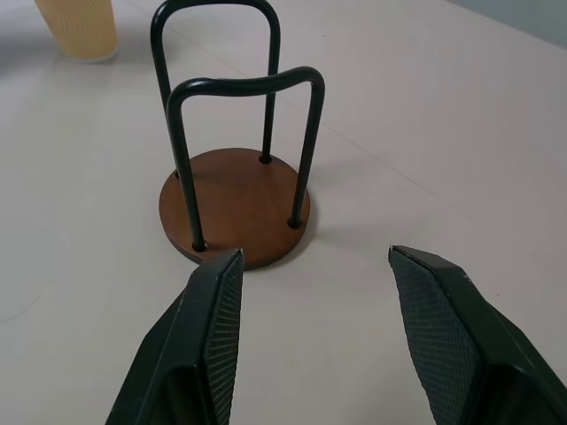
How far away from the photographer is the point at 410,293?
8.9 centimetres

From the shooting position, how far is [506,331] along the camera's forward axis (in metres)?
0.063

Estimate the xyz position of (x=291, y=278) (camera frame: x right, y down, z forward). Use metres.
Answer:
(0.008, 0.042, 0.222)

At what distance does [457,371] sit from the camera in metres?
0.066

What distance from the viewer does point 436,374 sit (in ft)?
0.242

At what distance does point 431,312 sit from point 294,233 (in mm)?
161

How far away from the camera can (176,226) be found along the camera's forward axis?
229 millimetres

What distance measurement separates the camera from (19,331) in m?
0.188

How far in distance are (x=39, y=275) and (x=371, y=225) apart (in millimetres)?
218

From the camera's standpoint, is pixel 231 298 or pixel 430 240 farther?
pixel 430 240

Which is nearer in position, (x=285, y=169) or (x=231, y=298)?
(x=231, y=298)

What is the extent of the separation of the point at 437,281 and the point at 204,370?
0.051 m

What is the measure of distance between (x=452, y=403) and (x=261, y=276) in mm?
160

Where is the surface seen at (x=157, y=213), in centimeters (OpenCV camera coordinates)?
(-8.5, 0.2, 24.3)

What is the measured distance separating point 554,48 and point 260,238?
21.35 inches

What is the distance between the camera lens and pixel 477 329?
6.3 centimetres

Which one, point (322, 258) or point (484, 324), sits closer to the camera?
point (484, 324)

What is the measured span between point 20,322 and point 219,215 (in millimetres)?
127

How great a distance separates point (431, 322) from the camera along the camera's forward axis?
0.250 ft

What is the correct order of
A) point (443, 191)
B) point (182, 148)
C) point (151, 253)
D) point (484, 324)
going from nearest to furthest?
point (484, 324)
point (182, 148)
point (151, 253)
point (443, 191)

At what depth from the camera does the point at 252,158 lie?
0.905 feet

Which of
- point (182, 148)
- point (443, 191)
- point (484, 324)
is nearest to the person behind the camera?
point (484, 324)

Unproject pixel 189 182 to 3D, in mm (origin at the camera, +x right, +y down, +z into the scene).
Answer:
(-44, -14, 170)
